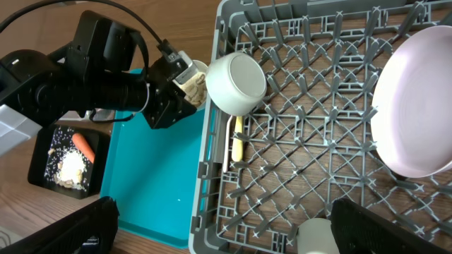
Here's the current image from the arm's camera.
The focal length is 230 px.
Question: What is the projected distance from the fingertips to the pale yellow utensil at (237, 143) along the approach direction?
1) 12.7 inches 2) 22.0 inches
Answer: 1

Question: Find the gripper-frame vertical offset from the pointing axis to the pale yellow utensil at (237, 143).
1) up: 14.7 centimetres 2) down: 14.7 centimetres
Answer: 2

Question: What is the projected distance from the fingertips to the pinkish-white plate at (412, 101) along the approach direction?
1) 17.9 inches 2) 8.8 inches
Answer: 2

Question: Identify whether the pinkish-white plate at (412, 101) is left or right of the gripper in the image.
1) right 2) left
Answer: 1

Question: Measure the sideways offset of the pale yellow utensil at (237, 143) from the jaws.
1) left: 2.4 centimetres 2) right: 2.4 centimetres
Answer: 2

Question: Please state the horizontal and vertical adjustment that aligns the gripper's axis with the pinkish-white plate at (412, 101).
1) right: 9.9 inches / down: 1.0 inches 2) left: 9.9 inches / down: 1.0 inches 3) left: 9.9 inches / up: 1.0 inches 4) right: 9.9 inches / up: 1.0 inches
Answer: 1

